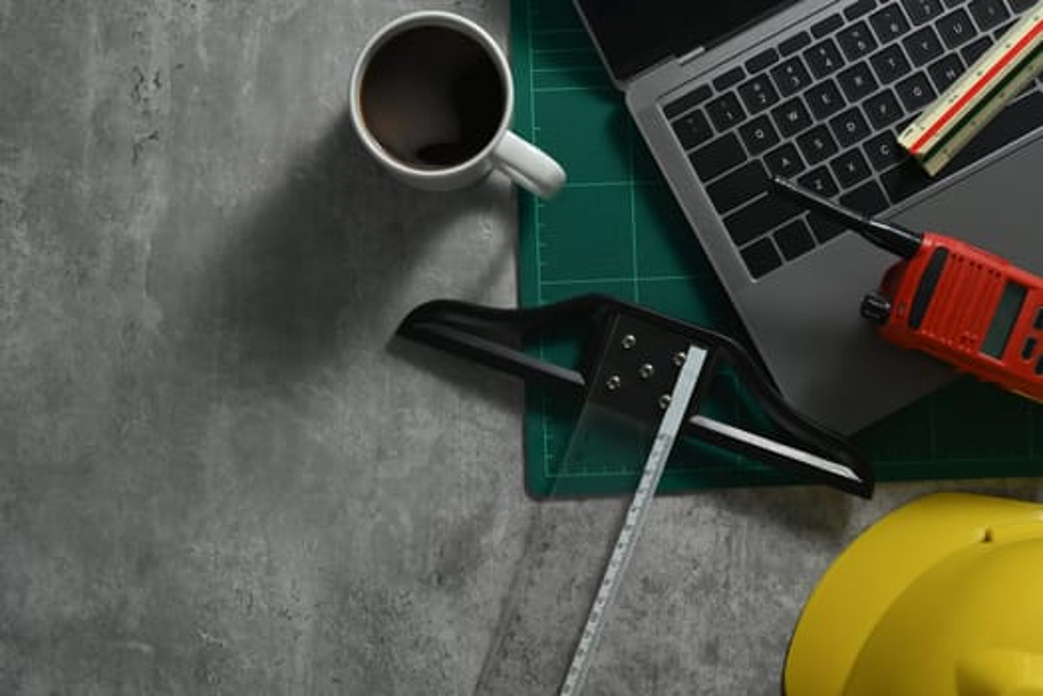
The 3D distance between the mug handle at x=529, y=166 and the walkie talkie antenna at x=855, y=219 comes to 15.8 centimetres.
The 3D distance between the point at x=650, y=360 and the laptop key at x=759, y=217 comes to 9.0 centimetres.
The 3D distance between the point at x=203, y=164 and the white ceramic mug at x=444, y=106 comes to 14.3 centimetres.
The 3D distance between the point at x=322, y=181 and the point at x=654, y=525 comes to 24.9 centimetres.
